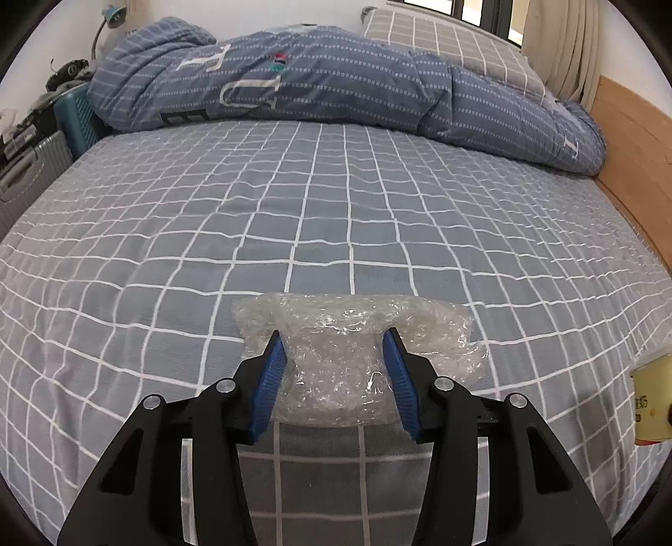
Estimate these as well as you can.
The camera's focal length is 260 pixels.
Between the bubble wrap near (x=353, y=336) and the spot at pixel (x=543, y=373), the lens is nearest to the bubble wrap near (x=353, y=336).
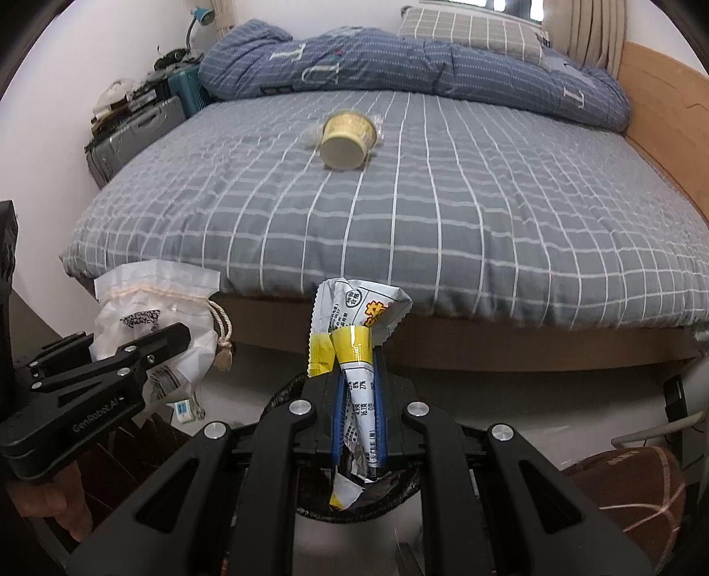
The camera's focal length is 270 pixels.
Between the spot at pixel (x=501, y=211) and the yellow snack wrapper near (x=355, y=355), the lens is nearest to the yellow snack wrapper near (x=355, y=355).
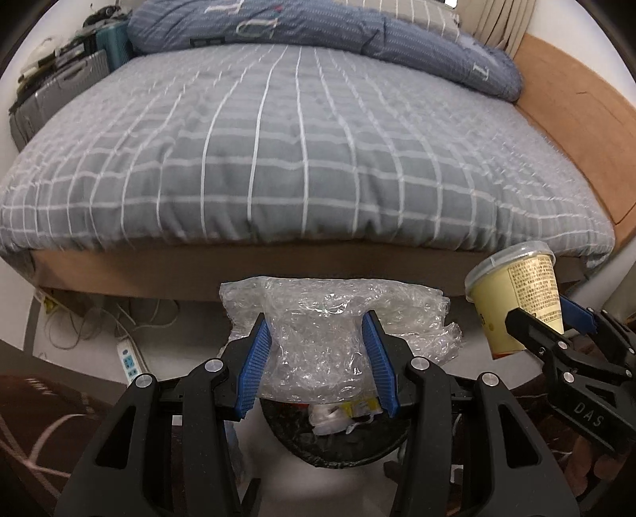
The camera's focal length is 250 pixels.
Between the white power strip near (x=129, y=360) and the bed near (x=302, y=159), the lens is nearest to the bed.
